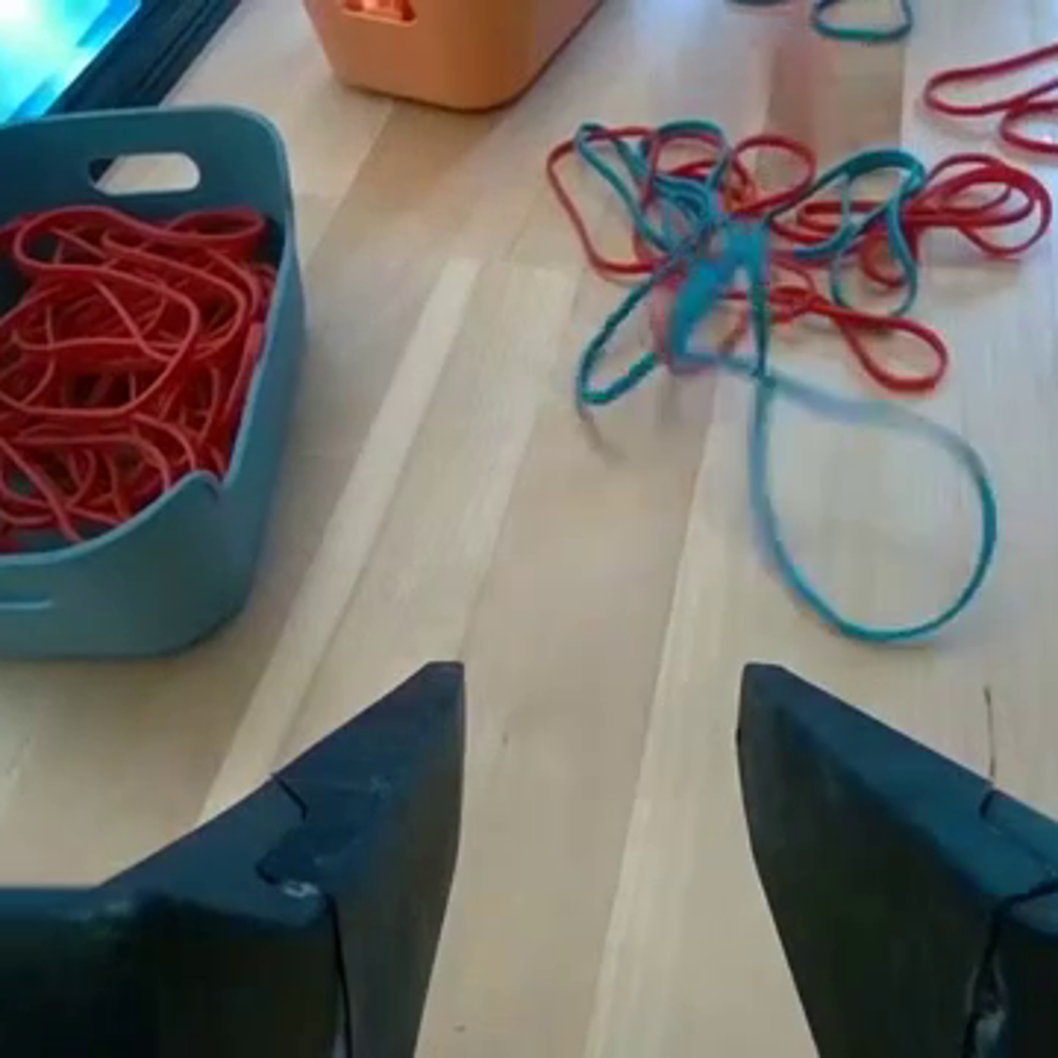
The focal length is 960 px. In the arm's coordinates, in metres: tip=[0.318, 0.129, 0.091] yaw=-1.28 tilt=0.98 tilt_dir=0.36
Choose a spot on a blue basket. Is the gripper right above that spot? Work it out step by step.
Blue basket: at (116, 598)
Where the gripper would land: (624, 930)
Offset right in the picture ≈ -0.105 m
Offset up in the picture ≈ 0.062 m
Picture right, in the arm's axes = (cos(yaw), sin(yaw)) = (cos(-1.28), sin(-1.28)) = (0.287, -0.958)
Picture up, in the arm's axes = (-sin(yaw), cos(yaw)) = (0.958, 0.287)
Move = offset right × picture right + offset up × picture up = -0.105 × (0.287, -0.958) + 0.062 × (0.958, 0.287) = (0.029, 0.118) m
Target = tip + move = (0.318, 0.129) + (0.029, 0.118) = (0.347, 0.247) m
Length of the move = √(0.029² + 0.118²) = 0.122 m
Lined up (within 0.02 m)? 0.122 ≥ 0.02, so no
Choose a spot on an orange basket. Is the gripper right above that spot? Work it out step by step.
Orange basket: at (456, 54)
Where the gripper would land: (624, 930)
Offset right in the picture ≈ -0.039 m
Offset up in the picture ≈ 0.290 m
Picture right, in the arm's axes = (cos(yaw), sin(yaw)) = (cos(-1.28), sin(-1.28)) = (0.287, -0.958)
Picture up, in the arm's axes = (-sin(yaw), cos(yaw)) = (0.958, 0.287)
Move = offset right × picture right + offset up × picture up = -0.039 × (0.287, -0.958) + 0.290 × (0.958, 0.287) = (0.267, 0.121) m
Target = tip + move = (0.318, 0.129) + (0.267, 0.121) = (0.585, 0.250) m
Length of the move = √(0.267² + 0.121²) = 0.293 m
Lined up (within 0.02 m)? 0.293 ≥ 0.02, so no
